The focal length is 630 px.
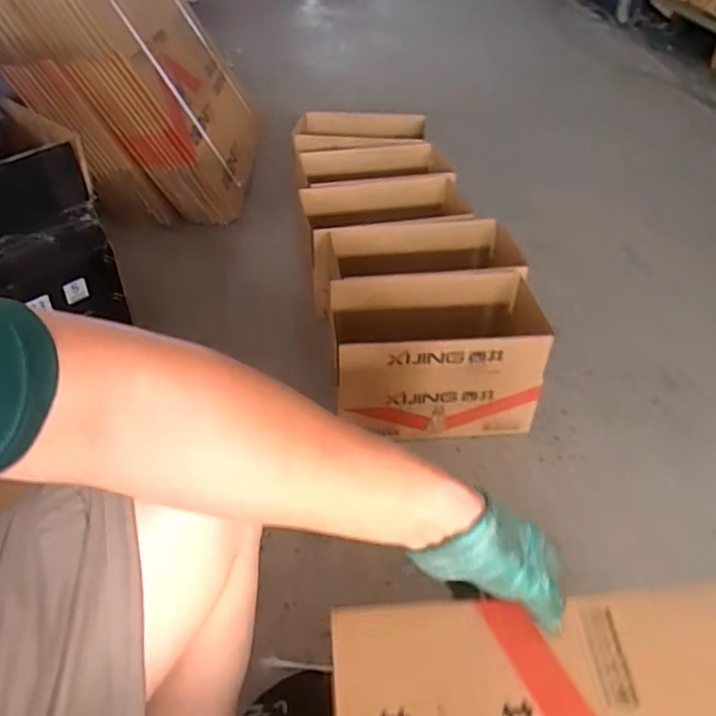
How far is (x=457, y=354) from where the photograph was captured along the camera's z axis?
965 millimetres

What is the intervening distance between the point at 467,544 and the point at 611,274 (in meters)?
1.037

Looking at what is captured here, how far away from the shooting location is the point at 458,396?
103.5 cm

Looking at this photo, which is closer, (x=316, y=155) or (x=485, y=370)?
(x=485, y=370)

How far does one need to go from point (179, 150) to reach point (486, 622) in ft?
4.369

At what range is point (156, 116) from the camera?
143.8 centimetres

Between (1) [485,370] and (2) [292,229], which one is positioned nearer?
(1) [485,370]

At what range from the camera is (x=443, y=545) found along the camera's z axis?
449 millimetres

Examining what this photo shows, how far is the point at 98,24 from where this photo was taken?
126.7 cm

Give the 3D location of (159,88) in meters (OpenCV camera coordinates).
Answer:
(-0.462, -0.627, 1.412)

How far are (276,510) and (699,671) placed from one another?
0.322m

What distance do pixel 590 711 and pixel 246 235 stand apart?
146.8 centimetres

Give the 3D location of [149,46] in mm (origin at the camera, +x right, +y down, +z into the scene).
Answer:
(-507, -756, 1465)

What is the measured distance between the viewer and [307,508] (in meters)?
0.406

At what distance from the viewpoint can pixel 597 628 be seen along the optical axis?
495 mm

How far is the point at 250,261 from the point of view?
68.34 inches

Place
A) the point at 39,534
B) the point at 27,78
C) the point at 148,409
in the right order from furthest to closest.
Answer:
the point at 27,78 → the point at 39,534 → the point at 148,409

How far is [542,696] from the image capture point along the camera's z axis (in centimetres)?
46.9

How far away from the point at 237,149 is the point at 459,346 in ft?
3.396

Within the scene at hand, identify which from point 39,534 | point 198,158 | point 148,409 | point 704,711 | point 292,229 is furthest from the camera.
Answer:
point 292,229

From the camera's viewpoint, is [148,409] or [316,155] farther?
[316,155]

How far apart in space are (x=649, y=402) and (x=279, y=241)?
3.307 ft

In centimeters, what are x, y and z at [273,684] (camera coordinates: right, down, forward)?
(-10.5, 39.6, 78.2)
